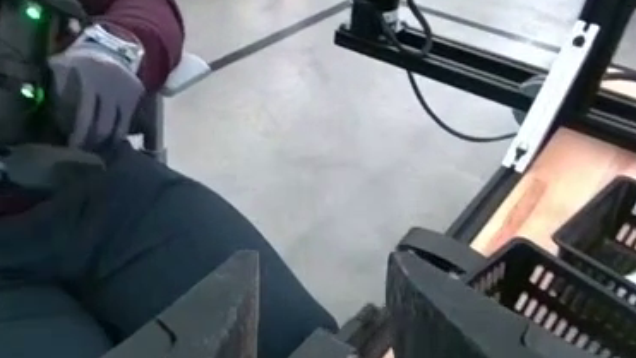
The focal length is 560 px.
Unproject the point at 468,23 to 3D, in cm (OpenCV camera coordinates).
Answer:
(77.8, -81.3, 296.8)

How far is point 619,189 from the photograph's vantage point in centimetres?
42.9

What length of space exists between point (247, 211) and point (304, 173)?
267 mm

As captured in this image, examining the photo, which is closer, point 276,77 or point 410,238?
point 410,238

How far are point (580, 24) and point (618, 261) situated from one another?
228mm

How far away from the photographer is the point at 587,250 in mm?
433

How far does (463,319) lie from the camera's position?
0.254ft

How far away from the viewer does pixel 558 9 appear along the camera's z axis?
3.222 meters

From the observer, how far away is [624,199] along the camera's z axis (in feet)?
1.418

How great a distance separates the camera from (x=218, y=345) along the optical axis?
0.067 m

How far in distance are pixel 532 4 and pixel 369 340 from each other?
10.855 ft

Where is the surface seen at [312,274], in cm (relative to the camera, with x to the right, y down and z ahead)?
(-1.7, 26.1, 151.9)

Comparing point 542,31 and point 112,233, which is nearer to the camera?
point 112,233

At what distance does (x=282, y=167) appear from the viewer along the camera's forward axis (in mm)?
1884

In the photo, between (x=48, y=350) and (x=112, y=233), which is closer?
(x=48, y=350)

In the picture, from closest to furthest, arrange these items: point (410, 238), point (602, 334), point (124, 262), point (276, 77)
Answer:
point (602, 334) → point (410, 238) → point (124, 262) → point (276, 77)

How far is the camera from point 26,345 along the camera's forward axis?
505 millimetres

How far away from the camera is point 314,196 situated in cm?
178.4

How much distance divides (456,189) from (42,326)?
60.06 inches

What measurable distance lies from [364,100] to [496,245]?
187.5cm

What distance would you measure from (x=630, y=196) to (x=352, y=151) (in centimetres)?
157.0

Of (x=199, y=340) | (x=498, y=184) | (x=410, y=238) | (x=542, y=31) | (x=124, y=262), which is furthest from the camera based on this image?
(x=542, y=31)

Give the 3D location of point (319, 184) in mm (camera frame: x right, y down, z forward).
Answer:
(1, 17, 1834)
